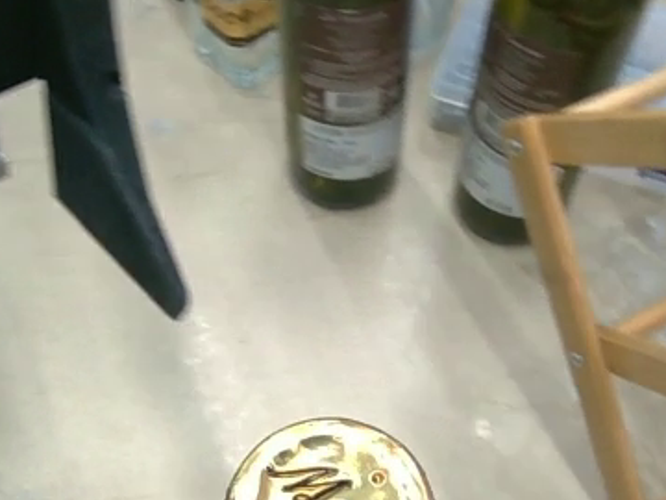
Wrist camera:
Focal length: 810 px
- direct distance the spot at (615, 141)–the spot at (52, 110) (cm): 20.1
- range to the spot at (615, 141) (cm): 30.3
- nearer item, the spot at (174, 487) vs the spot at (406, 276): spot at (174, 487)
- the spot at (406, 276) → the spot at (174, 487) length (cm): 18.9
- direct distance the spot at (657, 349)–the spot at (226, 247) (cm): 27.6
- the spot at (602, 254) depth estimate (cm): 51.2
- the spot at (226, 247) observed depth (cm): 51.6
